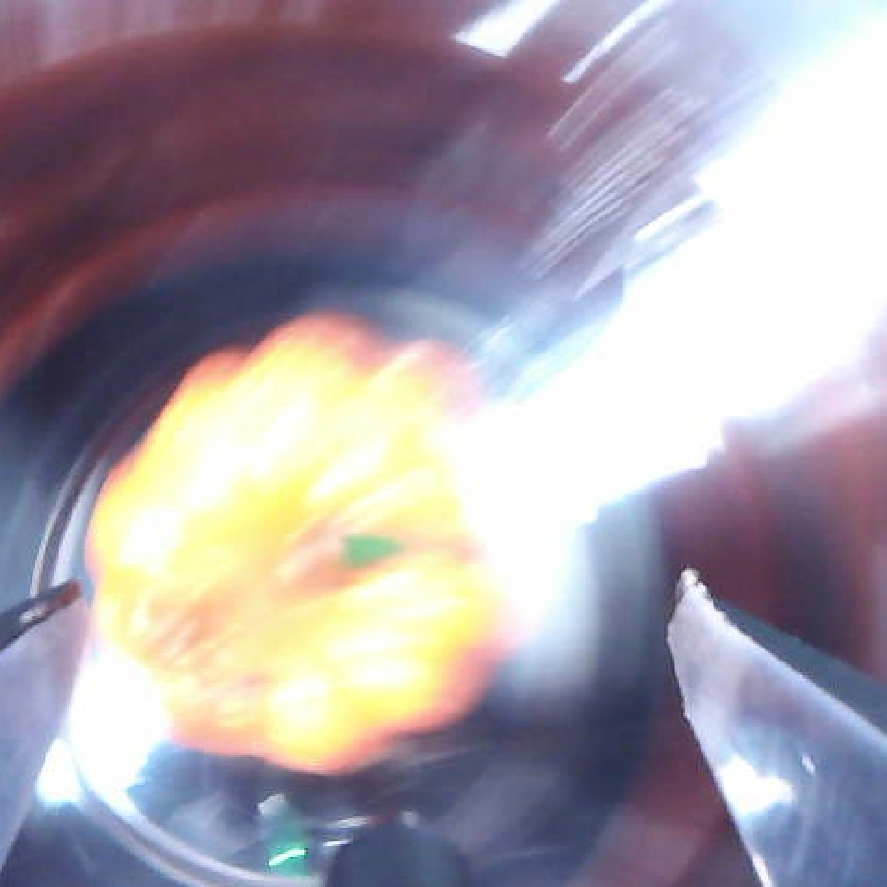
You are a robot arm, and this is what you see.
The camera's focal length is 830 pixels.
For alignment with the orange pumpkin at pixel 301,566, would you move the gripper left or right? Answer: left
